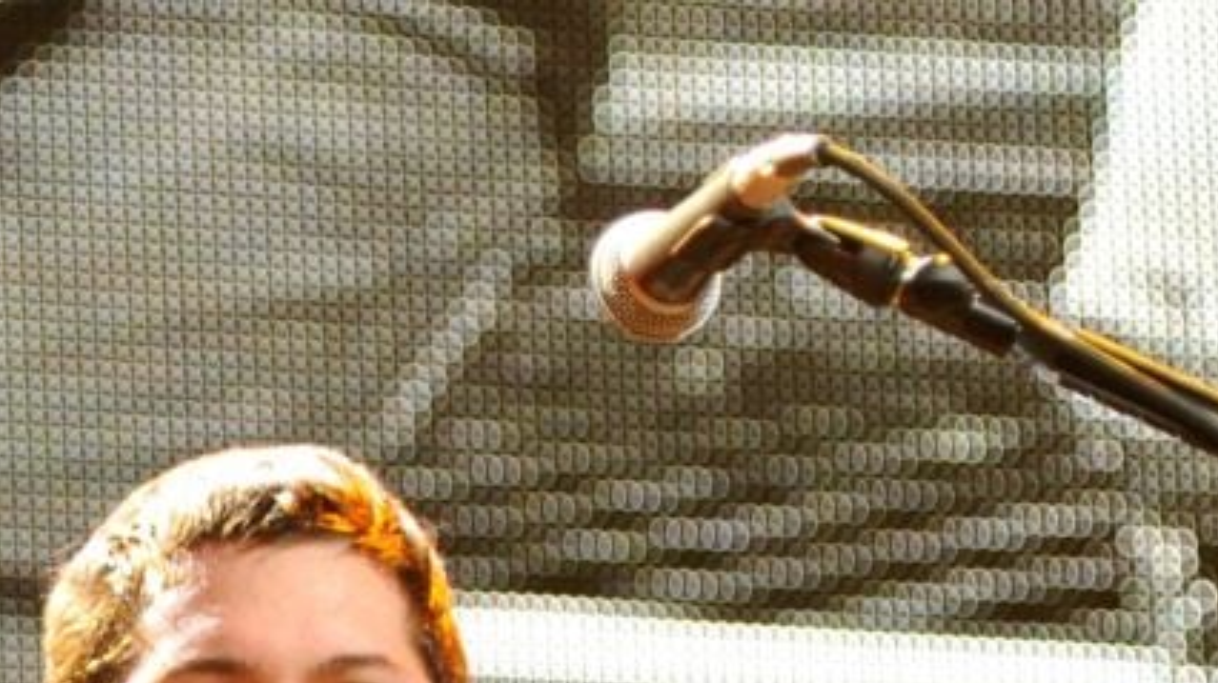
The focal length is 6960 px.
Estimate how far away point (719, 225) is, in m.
4.859
